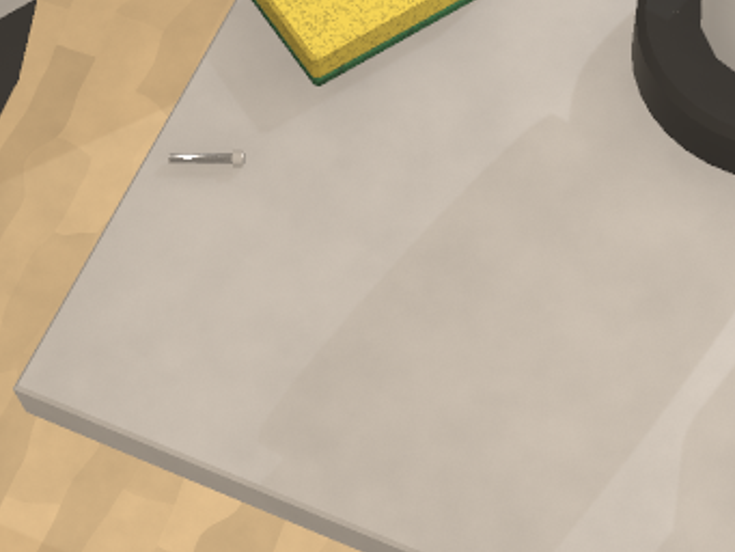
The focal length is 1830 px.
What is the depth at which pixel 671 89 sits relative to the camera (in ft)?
2.679

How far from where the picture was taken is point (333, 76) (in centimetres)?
86.6

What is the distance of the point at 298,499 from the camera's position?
30.46 inches

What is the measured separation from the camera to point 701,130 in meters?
0.814

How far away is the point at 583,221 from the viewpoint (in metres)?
0.827

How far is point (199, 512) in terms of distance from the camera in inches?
66.65
